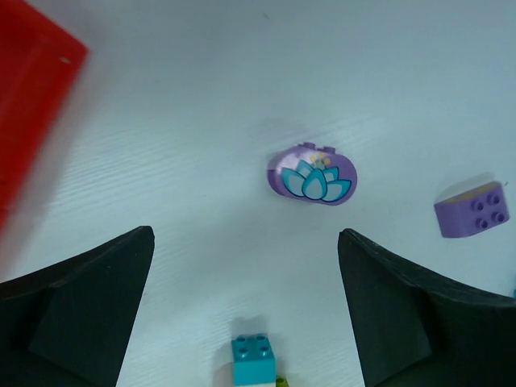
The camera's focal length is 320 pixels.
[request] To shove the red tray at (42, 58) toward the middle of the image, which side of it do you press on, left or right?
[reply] Left.
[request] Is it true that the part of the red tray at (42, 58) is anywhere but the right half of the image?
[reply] Yes.
